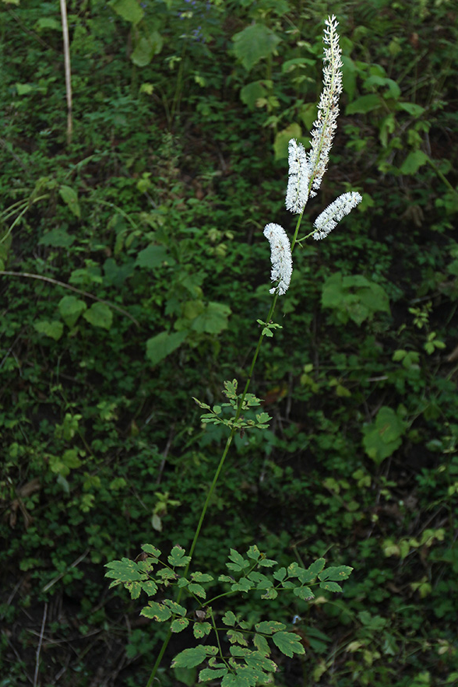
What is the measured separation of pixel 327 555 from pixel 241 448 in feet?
2.23

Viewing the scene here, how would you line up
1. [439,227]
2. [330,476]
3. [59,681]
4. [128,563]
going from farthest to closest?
[439,227]
[330,476]
[59,681]
[128,563]

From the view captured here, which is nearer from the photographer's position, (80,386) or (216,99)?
(80,386)

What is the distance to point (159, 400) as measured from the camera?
358cm

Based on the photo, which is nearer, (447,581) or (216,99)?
(447,581)

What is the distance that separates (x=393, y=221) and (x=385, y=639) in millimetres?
2445

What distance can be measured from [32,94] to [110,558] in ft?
10.7

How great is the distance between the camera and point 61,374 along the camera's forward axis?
3661 mm

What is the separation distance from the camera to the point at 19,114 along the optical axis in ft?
15.1

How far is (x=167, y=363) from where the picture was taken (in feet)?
11.8

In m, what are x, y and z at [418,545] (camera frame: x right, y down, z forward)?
(0.95, 1.01, 3.26)

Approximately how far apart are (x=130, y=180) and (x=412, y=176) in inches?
71.6

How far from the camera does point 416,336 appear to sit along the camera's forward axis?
3860 mm

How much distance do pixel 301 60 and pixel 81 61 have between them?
1695mm

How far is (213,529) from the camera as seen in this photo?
3.26 m

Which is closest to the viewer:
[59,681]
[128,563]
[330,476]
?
[128,563]

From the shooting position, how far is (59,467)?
10.9 ft

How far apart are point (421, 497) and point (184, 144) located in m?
2.67

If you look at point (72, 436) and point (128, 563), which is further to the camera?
point (72, 436)

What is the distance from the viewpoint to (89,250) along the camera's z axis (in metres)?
3.90

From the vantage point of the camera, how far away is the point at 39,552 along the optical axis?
3.26m

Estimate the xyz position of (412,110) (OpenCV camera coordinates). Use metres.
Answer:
(1.15, -1.46, 4.15)

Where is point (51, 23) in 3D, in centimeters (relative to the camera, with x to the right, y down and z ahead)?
(-127, -229, 483)
